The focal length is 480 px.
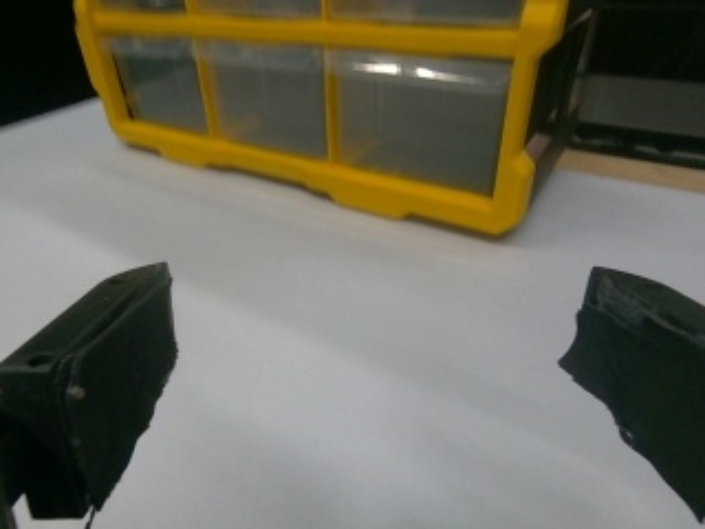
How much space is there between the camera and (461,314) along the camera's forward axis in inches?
9.83

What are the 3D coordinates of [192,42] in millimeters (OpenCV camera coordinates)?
(-121, -167, 354)

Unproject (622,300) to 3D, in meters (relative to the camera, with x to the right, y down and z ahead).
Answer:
(0.045, 0.006, 0.083)

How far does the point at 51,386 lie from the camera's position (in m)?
0.058

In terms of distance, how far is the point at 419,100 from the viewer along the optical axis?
290 millimetres

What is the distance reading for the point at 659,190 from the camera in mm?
354

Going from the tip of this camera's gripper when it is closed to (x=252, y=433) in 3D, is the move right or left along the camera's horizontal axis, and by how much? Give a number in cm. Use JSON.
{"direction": "left", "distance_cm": 4.3}

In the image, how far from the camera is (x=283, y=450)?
0.186 m

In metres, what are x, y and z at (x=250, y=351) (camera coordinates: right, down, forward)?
(-0.050, 0.042, 0.230)

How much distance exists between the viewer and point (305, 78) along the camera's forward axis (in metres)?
0.323

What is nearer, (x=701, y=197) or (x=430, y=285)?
(x=430, y=285)

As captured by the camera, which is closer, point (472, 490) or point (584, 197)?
point (472, 490)

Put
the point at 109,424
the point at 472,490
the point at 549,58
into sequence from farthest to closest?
the point at 549,58 → the point at 472,490 → the point at 109,424

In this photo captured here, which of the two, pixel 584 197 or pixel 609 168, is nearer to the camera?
pixel 584 197

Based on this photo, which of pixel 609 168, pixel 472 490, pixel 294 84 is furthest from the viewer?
pixel 609 168

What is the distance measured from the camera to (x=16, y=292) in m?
0.274

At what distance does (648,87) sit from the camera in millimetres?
1202

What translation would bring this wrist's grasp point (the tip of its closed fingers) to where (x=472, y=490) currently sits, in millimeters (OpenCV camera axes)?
(40, 74, 59)

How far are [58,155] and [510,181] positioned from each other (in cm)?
42.5

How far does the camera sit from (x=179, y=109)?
1.337 feet

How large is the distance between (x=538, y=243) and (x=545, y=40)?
11.9 cm

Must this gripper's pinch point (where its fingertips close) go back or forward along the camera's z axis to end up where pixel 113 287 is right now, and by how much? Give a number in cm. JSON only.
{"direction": "back", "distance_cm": 3.3}

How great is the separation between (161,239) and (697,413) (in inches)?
12.11

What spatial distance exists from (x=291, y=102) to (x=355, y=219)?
0.096 metres

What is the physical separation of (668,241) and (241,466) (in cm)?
27.6

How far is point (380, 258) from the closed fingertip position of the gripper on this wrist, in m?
0.180

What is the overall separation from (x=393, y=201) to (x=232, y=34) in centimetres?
16.4
